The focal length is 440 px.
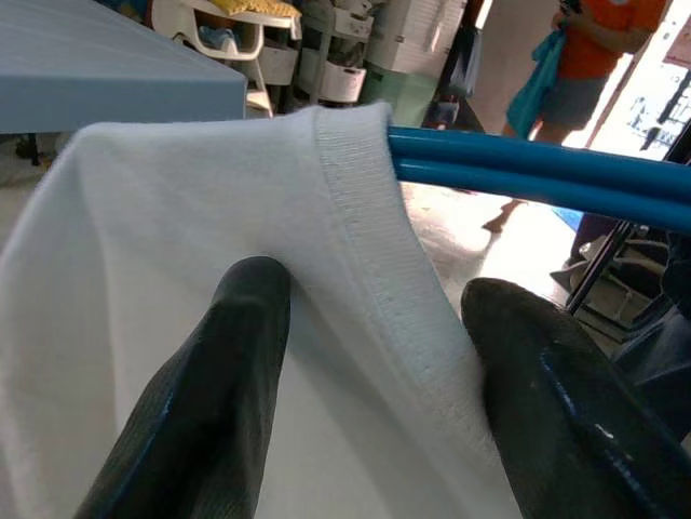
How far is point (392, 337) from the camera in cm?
7.9

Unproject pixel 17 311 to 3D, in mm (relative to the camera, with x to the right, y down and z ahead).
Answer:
(-99, 15, 130)

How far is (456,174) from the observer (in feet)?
0.26

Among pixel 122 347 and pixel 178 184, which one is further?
pixel 122 347

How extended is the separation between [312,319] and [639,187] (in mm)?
63

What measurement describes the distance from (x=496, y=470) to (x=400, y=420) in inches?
0.77

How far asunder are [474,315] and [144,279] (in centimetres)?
8.8

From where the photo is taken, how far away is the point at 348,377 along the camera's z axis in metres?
0.10

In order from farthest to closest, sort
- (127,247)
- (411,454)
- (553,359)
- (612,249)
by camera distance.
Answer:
1. (612,249)
2. (127,247)
3. (411,454)
4. (553,359)

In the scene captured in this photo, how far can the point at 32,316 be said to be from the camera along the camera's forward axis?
132 mm

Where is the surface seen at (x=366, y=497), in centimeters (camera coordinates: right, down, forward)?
(0.4, 6.0, 11.1)

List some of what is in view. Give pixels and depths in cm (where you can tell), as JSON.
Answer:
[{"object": "blue bars", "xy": [539, 173], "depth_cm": 7.2}, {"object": "person", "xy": [587, 54]}]

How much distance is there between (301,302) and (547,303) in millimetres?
47

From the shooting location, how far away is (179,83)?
0.43 metres

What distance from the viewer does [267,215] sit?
0.297 feet

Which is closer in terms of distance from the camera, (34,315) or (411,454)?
(411,454)

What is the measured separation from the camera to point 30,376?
14.0cm

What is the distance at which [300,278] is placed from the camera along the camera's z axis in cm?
8.9
